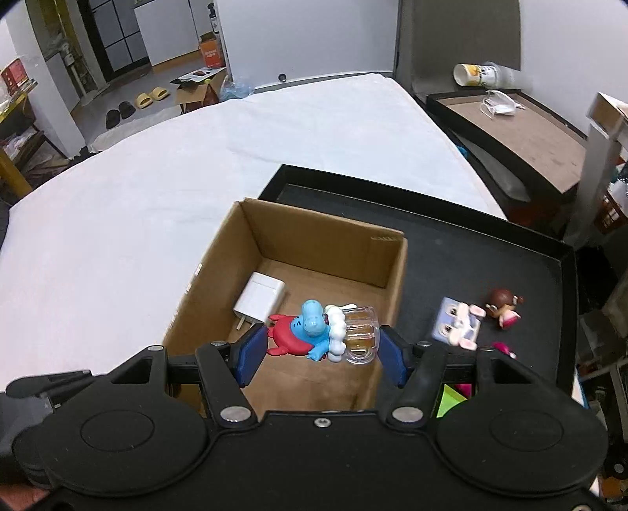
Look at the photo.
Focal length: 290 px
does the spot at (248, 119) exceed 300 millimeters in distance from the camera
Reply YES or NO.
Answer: YES.
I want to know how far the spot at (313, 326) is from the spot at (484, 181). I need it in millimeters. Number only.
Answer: 480
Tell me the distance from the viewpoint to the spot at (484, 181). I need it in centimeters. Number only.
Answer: 46.2
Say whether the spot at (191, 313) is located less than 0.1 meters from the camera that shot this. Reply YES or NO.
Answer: NO.
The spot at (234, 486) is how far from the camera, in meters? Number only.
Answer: 0.036
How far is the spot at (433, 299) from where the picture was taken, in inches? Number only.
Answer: 12.2
